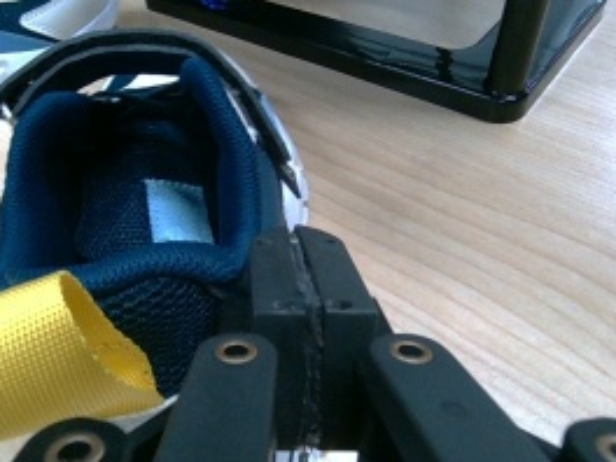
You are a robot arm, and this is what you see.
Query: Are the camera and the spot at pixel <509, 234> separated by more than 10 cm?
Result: Yes.
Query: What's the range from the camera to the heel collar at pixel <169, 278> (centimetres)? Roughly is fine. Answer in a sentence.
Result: In camera coordinates, the heel collar at pixel <169, 278> has a depth of 9 cm.
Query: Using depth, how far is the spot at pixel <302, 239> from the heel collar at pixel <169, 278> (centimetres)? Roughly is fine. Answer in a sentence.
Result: The vector from the spot at pixel <302, 239> to the heel collar at pixel <169, 278> has a length of 3 cm.
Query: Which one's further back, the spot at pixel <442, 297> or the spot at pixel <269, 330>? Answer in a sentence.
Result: Of the spot at pixel <442, 297> and the spot at pixel <269, 330>, the more distant from the viewpoint is the spot at pixel <442, 297>.
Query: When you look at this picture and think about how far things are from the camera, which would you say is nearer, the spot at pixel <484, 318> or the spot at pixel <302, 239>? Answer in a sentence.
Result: The nearer to the camera, of the spot at pixel <484, 318> and the spot at pixel <302, 239>, is the spot at pixel <302, 239>.
